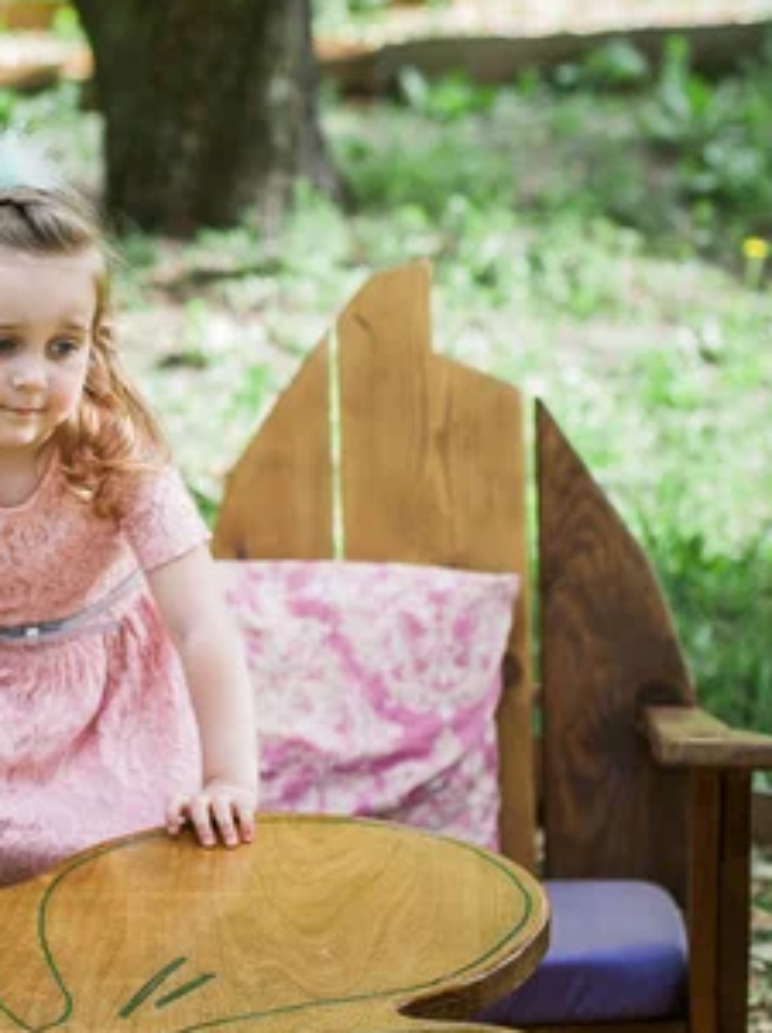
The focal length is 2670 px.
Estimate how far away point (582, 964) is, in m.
3.488
